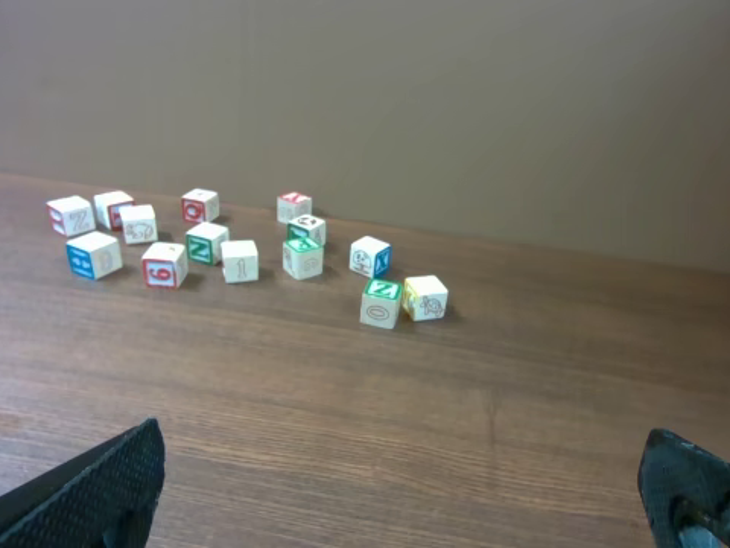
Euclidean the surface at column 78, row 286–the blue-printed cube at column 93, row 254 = 3.1 cm
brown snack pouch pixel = Brown snack pouch not visible
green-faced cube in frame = Yes
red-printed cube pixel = column 163, row 265
